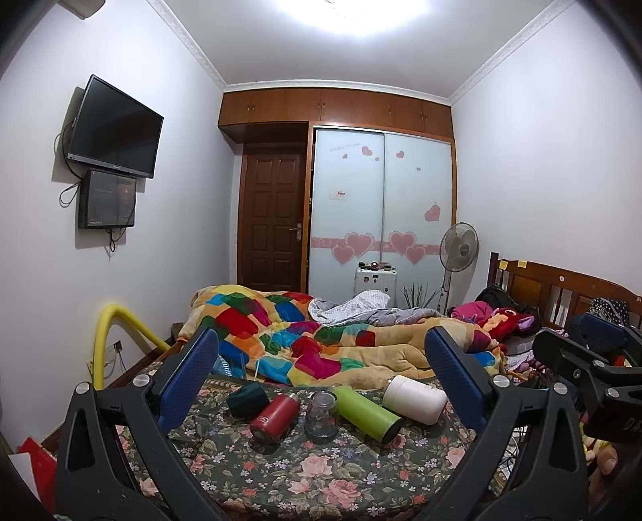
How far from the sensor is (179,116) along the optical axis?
1479 millimetres

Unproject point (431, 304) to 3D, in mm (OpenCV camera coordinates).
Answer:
(1127, 477, 2330)

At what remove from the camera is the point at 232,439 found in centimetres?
36.7

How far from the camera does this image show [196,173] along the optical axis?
1.971 m

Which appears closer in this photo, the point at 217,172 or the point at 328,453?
the point at 328,453

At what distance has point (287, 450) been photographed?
35.7cm

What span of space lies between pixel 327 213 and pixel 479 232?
4.703ft

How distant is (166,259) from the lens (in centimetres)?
161.3

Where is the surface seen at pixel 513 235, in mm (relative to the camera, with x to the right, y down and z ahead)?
(1344, -158, 1342)

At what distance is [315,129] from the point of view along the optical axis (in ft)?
7.325

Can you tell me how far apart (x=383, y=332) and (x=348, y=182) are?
1.692 meters

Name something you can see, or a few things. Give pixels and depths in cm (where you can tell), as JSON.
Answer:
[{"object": "wooden headboard", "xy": [561, 292]}, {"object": "dark teal cup", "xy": [246, 400], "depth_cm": 43.2}, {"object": "clear glass", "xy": [322, 413]}, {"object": "colourful patchwork blanket", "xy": [321, 340]}, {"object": "floral-cloth table", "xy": [305, 473]}, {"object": "yellow padded rail", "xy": [101, 334]}]

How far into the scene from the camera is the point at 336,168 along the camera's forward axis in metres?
2.287

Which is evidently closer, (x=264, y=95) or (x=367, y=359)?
(x=367, y=359)

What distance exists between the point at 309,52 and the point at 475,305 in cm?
239.7

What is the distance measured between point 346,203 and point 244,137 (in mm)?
1516

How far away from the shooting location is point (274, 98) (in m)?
2.163

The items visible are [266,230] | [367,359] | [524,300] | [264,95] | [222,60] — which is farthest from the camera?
[266,230]
